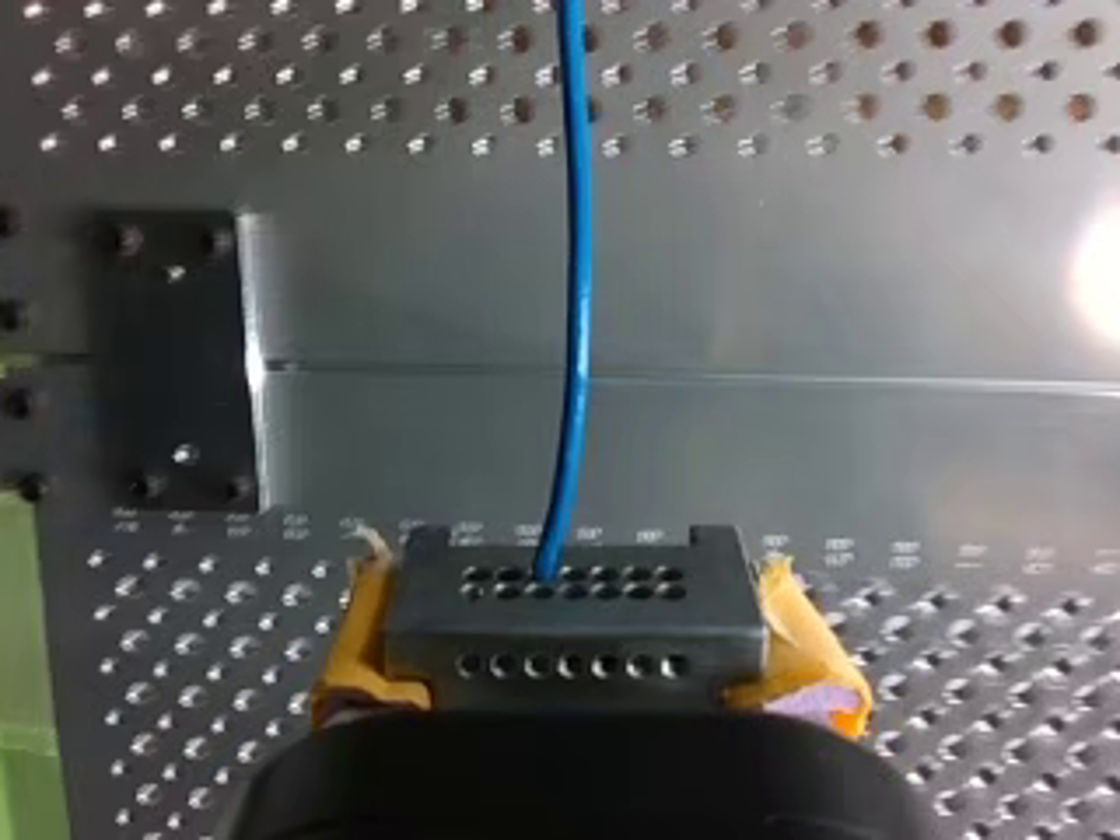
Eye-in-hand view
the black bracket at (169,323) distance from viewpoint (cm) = 34
